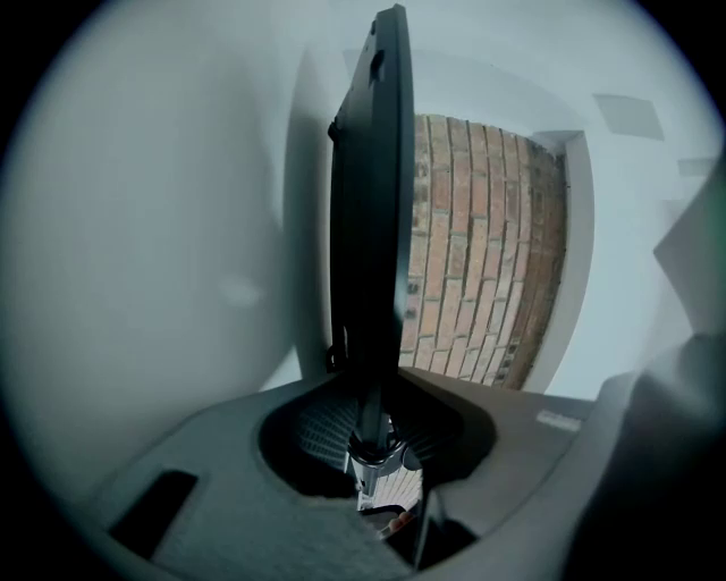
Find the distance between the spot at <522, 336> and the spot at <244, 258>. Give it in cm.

83.6cm

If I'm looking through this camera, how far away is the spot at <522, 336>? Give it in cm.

52.3cm

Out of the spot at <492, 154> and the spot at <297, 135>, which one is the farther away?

the spot at <492, 154>

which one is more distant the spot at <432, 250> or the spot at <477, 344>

the spot at <477, 344>

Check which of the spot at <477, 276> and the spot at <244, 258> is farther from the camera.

the spot at <477, 276>

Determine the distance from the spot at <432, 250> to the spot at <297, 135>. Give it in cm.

44.1cm

